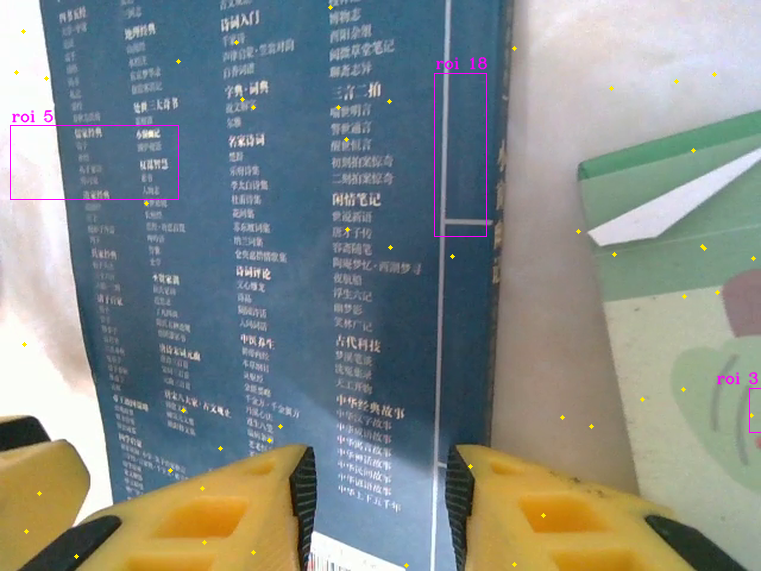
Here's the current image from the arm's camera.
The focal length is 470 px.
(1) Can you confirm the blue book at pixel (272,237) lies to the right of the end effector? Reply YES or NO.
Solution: NO
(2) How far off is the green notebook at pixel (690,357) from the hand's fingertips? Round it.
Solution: about 6 centimeters
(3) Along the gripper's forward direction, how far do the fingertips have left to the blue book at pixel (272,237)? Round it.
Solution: about 3 centimeters
